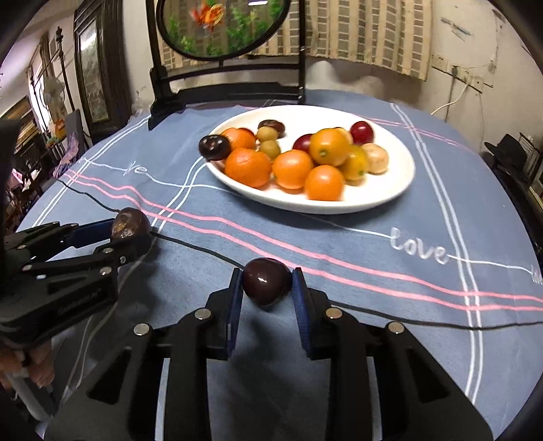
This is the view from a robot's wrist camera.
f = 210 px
**narrower than 3 inches, the glossy dark plum?**
yes

